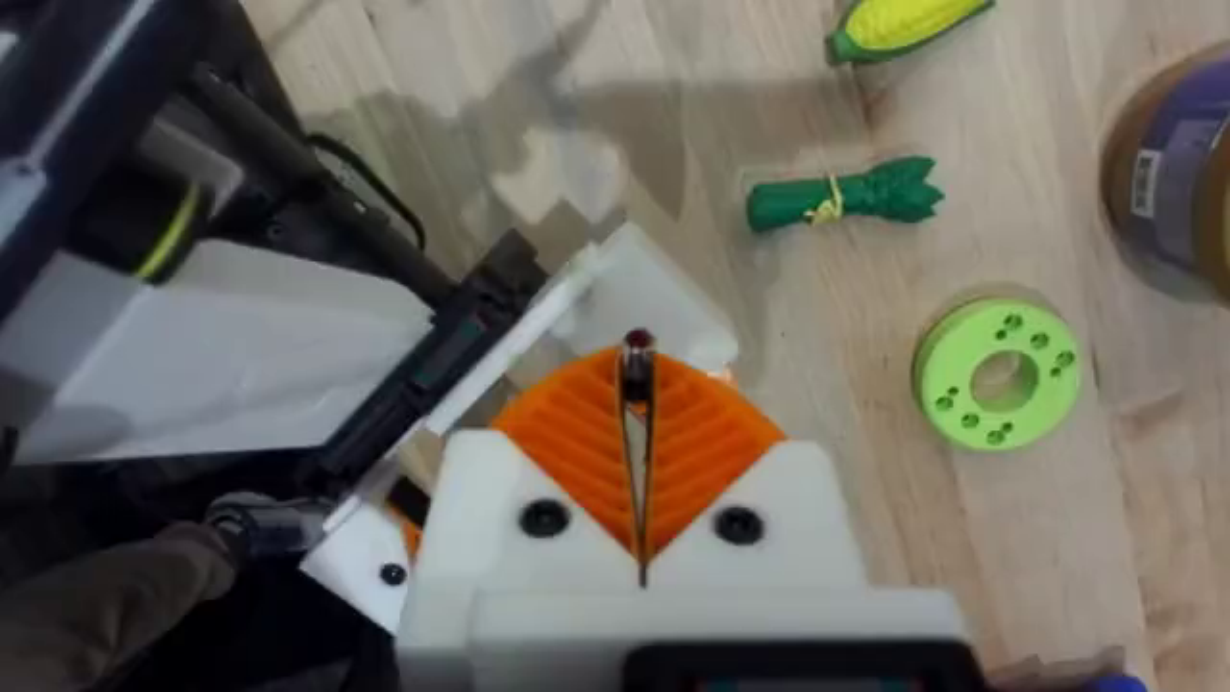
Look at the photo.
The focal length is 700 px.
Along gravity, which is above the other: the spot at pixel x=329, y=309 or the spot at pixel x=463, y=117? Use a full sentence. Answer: The one that's higher is the spot at pixel x=329, y=309.
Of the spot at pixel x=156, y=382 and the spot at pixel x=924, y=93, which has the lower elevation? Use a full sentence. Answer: Of the spot at pixel x=156, y=382 and the spot at pixel x=924, y=93, the spot at pixel x=924, y=93 is lower.
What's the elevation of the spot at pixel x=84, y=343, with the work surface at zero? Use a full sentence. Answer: Relative to the work surface, the height of the spot at pixel x=84, y=343 is 0.273 m.
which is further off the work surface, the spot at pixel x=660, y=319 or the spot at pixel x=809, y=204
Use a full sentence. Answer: The one that's higher is the spot at pixel x=660, y=319.
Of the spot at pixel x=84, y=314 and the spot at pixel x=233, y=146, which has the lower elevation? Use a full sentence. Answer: Of the spot at pixel x=84, y=314 and the spot at pixel x=233, y=146, the spot at pixel x=233, y=146 is lower.
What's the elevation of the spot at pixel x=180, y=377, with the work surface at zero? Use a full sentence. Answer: The spot at pixel x=180, y=377 is 0.253 m above the work surface.
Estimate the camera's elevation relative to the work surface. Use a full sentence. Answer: The camera is 0.396 m above the work surface.
